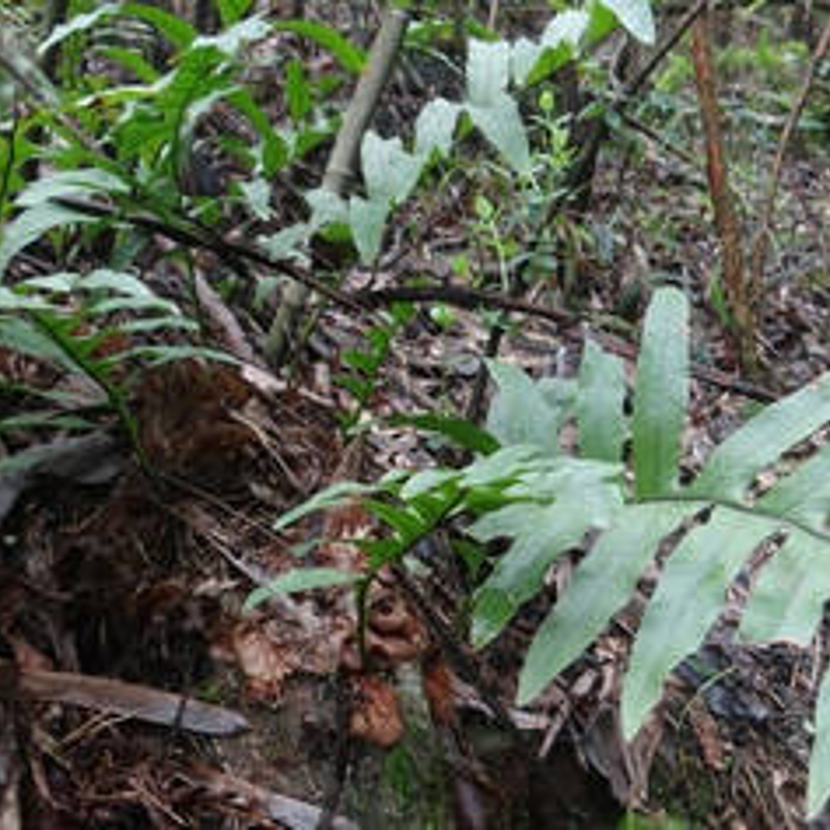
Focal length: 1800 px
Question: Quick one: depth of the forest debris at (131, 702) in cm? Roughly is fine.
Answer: 92 cm

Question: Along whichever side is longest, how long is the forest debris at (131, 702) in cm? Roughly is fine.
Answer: 12 cm

